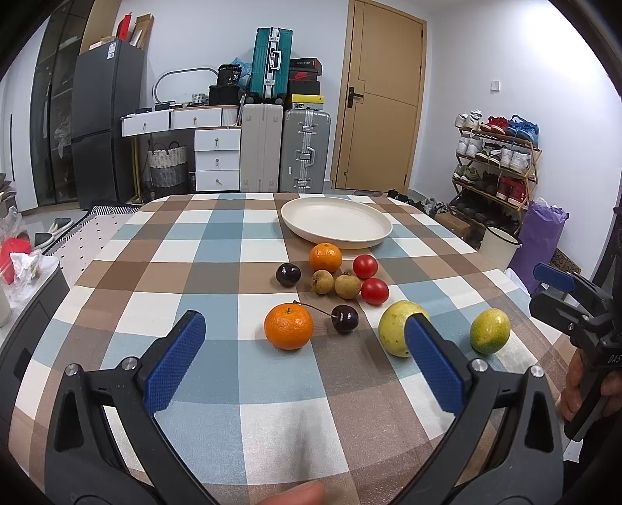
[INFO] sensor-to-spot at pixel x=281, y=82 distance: 5ft
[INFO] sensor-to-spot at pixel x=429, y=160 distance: 7ft
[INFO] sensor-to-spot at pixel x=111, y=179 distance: 5ft
